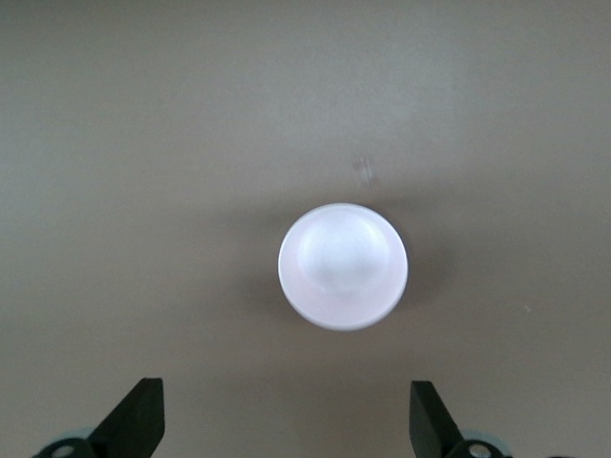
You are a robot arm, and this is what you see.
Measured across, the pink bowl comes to 12.7 cm.
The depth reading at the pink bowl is 42.8 cm.
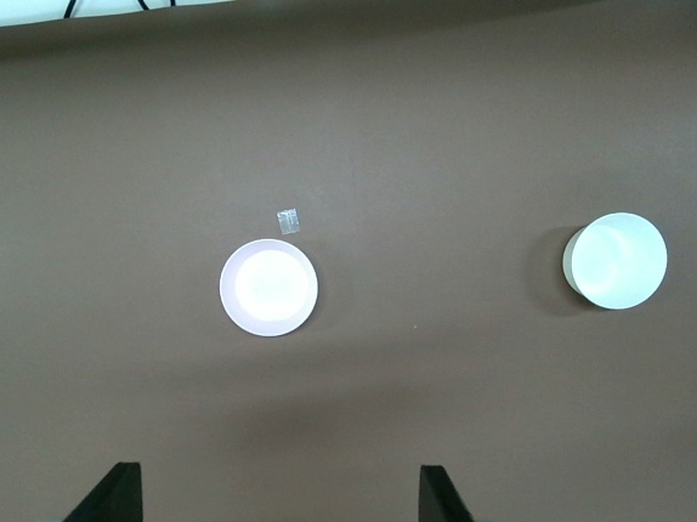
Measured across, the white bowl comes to 12.5 cm.
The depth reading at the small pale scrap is 61.3 cm.
